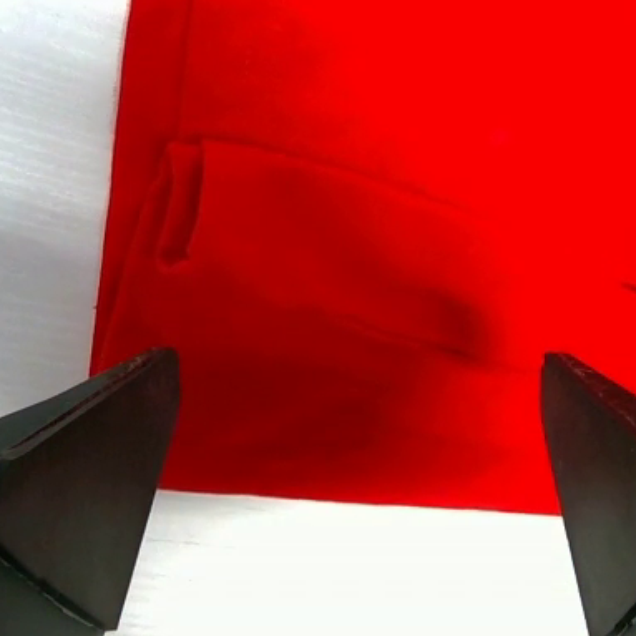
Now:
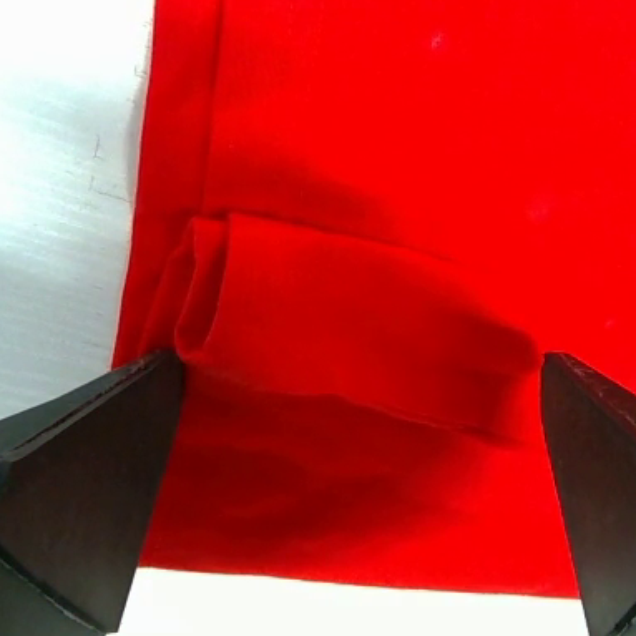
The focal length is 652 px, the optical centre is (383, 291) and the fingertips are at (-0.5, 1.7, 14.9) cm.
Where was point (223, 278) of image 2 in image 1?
[200, 201]
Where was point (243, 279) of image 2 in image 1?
[220, 202]
